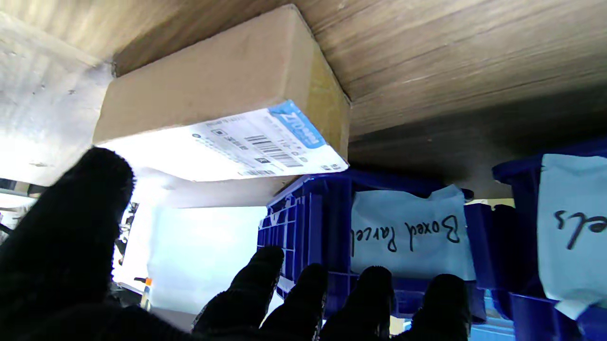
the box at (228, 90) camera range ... 10.3 centimetres.
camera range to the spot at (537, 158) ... 17.8 centimetres.
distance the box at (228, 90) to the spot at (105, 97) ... 9.9 centimetres.
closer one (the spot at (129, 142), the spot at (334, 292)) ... The spot at (129, 142).
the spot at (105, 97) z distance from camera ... 15.2 centimetres.
